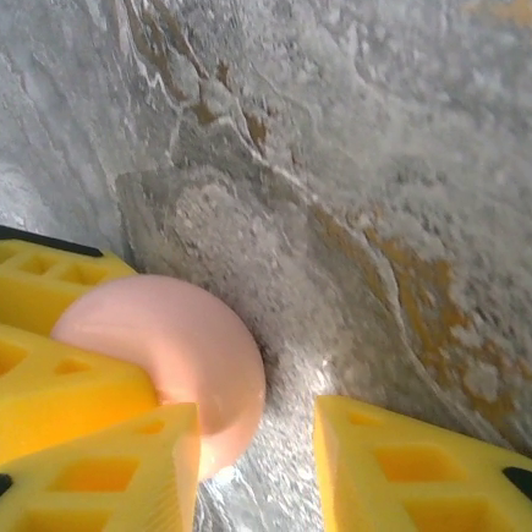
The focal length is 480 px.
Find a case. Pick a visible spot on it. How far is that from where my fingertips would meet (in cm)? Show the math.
Where the fingertips would meet: at (255, 419), depth ≈ 9.4 cm
Case: at (187, 355), depth ≈ 9.4 cm
Ahead = object depth - fingertip depth = 9.4 - 9.4 = 0.0 cm
Right of the fingertips ≈ -1.3 cm
Down from the fingertips ≈ -1.3 cm
Total distance = √(ahead² + right² + down²) = √(0.0² + (-1.3)² + (-1.3)²) = 1.8 cm
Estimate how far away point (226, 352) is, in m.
0.097
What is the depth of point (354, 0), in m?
0.066
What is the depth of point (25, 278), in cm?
12.0
